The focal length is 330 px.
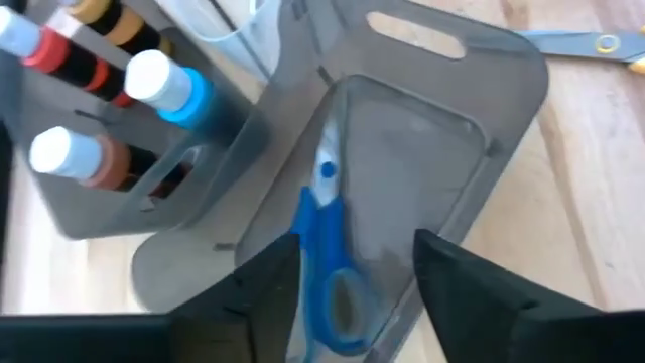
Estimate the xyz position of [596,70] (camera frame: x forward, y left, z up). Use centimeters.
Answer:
(19.8, -16.6, 7.1)

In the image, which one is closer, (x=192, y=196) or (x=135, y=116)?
(x=192, y=196)

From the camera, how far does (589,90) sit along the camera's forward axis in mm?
197

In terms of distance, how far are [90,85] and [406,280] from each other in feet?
0.963

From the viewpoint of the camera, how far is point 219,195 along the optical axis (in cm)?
24.8

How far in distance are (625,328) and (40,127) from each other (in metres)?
0.333

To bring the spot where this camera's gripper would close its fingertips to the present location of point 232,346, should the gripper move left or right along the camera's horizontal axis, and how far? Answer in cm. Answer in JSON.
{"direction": "left", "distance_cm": 2.5}

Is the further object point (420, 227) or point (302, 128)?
point (302, 128)

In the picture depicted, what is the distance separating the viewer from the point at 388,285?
0.212 metres

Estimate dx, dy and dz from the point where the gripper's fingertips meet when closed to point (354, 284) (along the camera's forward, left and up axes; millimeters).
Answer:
(105, -9, -46)

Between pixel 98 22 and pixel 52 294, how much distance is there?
0.244 meters

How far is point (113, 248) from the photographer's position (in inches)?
11.23

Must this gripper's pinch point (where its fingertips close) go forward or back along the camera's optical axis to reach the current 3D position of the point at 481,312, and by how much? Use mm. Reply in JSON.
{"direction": "back", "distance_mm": 43}

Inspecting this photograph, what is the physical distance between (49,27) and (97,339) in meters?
0.305

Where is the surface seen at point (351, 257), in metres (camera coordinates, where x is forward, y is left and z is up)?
(0.220, -0.018, -0.048)

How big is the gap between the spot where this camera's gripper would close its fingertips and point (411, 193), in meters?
0.119

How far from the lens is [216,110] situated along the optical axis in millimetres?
191

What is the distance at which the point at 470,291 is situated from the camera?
7.1 centimetres

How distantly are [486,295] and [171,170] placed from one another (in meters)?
0.190

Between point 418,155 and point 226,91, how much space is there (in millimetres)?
131

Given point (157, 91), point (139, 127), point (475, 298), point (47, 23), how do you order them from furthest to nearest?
point (139, 127), point (47, 23), point (157, 91), point (475, 298)

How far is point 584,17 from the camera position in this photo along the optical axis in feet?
0.672

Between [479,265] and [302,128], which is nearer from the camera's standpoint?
[479,265]

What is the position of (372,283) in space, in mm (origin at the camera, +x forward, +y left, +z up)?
(214, -31, -64)

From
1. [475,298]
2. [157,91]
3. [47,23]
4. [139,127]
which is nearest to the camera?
[475,298]

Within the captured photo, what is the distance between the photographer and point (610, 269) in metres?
0.178

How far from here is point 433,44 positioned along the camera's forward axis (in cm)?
23.6
